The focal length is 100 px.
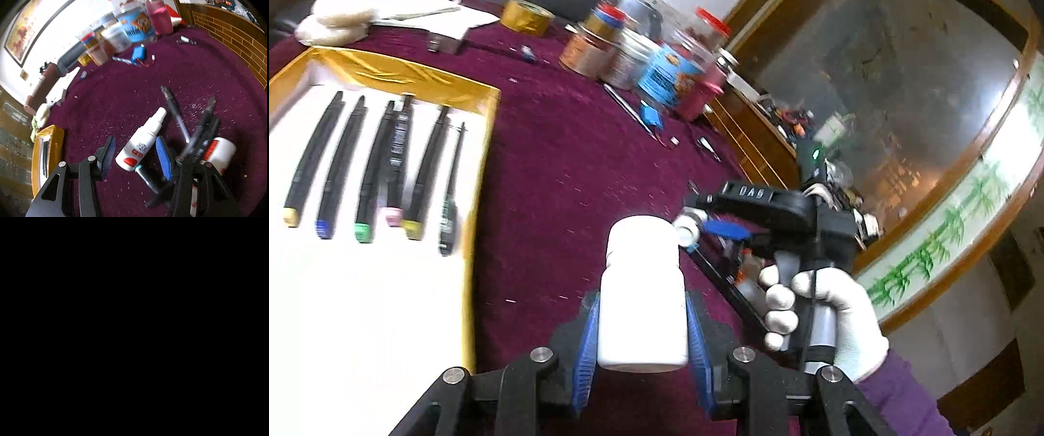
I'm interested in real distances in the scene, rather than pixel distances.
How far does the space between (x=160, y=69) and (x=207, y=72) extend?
0.109 m

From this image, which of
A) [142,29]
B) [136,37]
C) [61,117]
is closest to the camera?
[142,29]

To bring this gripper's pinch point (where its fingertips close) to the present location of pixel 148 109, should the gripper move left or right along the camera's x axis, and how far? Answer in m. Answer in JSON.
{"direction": "right", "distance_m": 0.023}

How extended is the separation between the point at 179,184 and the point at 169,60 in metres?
0.249

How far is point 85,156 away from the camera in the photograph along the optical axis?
185 millimetres

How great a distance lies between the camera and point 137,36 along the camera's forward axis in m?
0.264

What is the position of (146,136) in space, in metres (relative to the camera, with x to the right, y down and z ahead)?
(0.016, 0.031, 0.131)

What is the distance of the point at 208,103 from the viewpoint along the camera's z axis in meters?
0.134

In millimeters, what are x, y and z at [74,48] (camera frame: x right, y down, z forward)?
(-887, -953, 1110)

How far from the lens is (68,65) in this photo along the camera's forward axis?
1.241 meters

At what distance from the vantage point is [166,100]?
0.531ft

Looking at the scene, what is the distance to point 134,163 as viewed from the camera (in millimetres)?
122

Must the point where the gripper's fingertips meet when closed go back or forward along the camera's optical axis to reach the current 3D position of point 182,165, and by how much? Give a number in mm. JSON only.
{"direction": "back", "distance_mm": 64}

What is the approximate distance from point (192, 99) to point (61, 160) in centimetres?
34.2

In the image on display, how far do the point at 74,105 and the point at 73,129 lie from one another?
94 mm

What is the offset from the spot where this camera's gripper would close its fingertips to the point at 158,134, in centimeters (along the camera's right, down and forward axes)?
(3.6, -0.4, 2.1)

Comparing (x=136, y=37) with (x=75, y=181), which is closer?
(x=75, y=181)

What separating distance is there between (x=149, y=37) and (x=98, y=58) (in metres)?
0.196

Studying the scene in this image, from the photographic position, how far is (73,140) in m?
0.224

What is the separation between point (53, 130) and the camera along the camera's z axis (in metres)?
0.220

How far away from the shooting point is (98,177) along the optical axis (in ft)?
0.204

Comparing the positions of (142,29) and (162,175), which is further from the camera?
(142,29)

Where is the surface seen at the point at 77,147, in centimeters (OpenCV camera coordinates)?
(-13.7, 8.3, 20.8)

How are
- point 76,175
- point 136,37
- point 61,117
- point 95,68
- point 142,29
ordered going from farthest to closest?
point 95,68
point 61,117
point 136,37
point 142,29
point 76,175

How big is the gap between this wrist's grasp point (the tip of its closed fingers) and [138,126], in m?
0.045

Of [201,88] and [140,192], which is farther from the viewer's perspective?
[201,88]

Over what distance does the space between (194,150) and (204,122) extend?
1.65 inches
